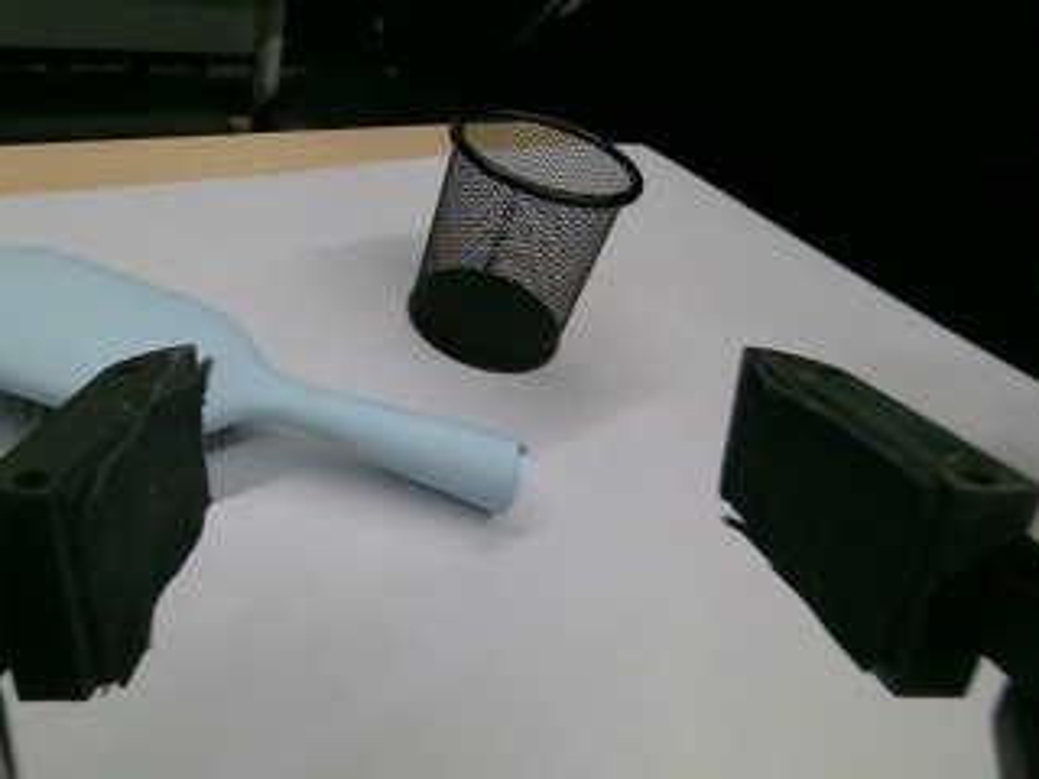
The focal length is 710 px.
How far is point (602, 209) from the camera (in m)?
0.292
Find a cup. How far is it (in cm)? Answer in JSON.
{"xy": [514, 225], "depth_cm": 30.0}
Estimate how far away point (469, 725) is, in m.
0.216
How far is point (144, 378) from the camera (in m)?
0.087
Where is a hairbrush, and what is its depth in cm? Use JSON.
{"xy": [27, 316], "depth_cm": 23.6}
